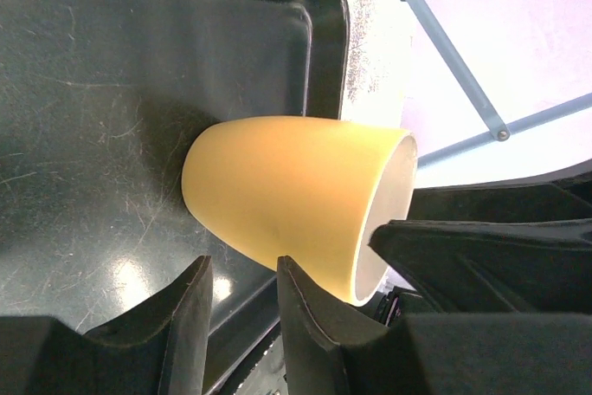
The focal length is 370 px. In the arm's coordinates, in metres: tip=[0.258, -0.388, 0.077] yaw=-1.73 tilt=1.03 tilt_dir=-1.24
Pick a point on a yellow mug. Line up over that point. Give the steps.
Yellow mug: at (297, 182)
Where the gripper would land: (138, 217)
Error right in the picture ≈ 0.025 m
Error up in the picture ≈ 0.026 m
Picture right, in the arm's axes = (cos(yaw), sin(yaw)) = (cos(-1.73), sin(-1.73)) = (-0.159, -0.987)
Picture up, in the arm's axes = (-sin(yaw), cos(yaw)) = (0.987, -0.159)
Move = error right × picture right + error up × picture up = 0.025 × (-0.159, -0.987) + 0.026 × (0.987, -0.159) = (0.022, -0.029) m
Target = tip + move = (0.258, -0.388) + (0.022, -0.029) = (0.280, -0.417) m
Length of the move = √(0.022² + (-0.029)²) = 0.036 m
Lined up before moving (within 0.02 m)? 0.036 ≥ 0.02, so no
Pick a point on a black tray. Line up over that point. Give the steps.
Black tray: at (54, 97)
Where the gripper would land: (138, 217)
Error right in the picture ≈ -0.029 m
Error up in the picture ≈ 0.061 m
Picture right, in the arm's axes = (cos(yaw), sin(yaw)) = (cos(-1.73), sin(-1.73)) = (-0.159, -0.987)
Picture up, in the arm's axes = (-sin(yaw), cos(yaw)) = (0.987, -0.159)
Move = error right × picture right + error up × picture up = -0.029 × (-0.159, -0.987) + 0.061 × (0.987, -0.159) = (0.065, 0.019) m
Target = tip + move = (0.258, -0.388) + (0.065, 0.019) = (0.323, -0.369) m
Length of the move = √(0.065² + 0.019²) = 0.068 m
Lined up before moving (within 0.02 m)? 0.068 ≥ 0.02, so no
